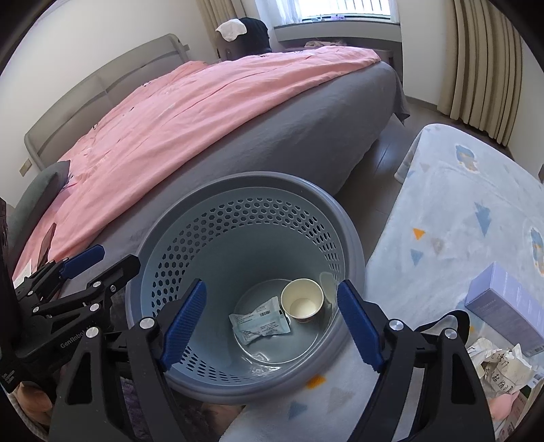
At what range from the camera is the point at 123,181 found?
0.272m

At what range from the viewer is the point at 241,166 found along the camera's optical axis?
323 mm

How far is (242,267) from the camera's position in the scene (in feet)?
1.272

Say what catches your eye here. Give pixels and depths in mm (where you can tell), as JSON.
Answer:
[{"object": "flat white printed sachet", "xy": [260, 325], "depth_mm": 367}, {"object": "crumpled printed paper wad", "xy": [503, 371]}, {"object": "lilac rectangular carton", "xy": [507, 303]}, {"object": "pale blue patterned blanket", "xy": [459, 211]}]

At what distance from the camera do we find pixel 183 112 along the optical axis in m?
0.350

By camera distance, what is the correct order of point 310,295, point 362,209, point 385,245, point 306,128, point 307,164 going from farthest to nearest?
point 362,209 → point 307,164 → point 306,128 → point 310,295 → point 385,245

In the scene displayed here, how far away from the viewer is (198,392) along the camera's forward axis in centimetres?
11.9

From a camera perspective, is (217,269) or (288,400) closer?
(288,400)

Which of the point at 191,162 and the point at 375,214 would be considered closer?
the point at 191,162

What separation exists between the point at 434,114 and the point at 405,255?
1.832 metres

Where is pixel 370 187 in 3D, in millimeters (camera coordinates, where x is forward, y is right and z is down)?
(846, 434, -179)

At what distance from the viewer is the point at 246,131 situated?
0.341 m

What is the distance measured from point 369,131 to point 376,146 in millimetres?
490

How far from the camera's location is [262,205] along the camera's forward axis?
29.6 cm

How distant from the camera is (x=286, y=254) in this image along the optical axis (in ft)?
1.165

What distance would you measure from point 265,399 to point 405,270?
0.164 meters

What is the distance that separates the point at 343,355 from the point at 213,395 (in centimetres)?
10.7

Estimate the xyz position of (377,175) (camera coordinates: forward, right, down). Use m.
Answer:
(0.879, 0.496, -0.245)
